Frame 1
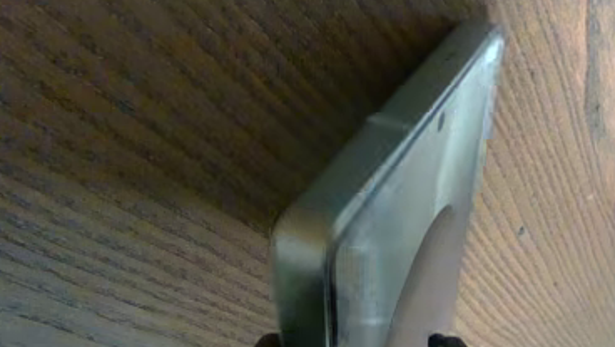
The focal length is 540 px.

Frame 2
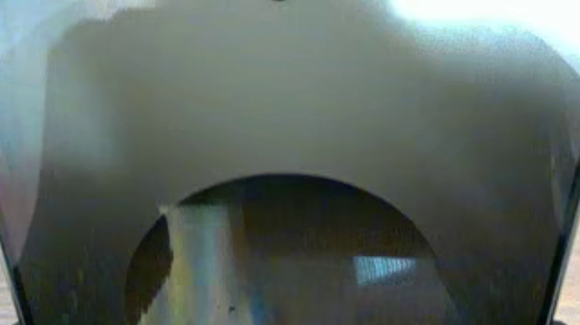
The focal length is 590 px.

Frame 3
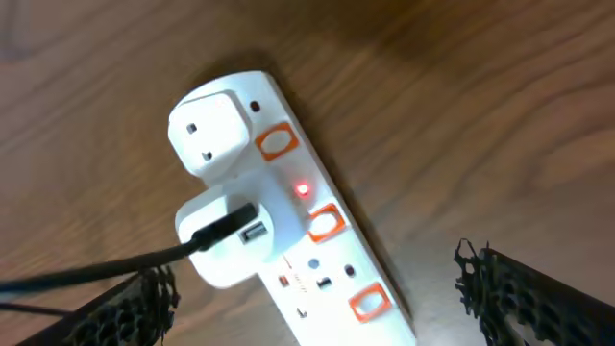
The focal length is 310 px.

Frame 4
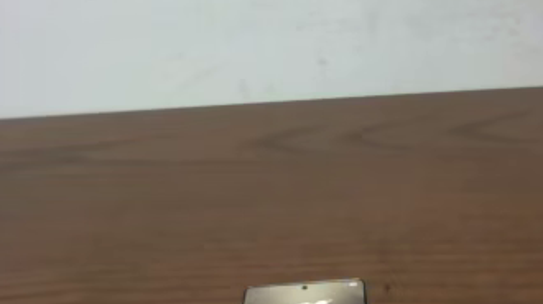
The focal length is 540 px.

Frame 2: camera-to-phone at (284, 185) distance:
7 cm.
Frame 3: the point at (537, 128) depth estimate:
17 cm.
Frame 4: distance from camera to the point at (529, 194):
40 cm.
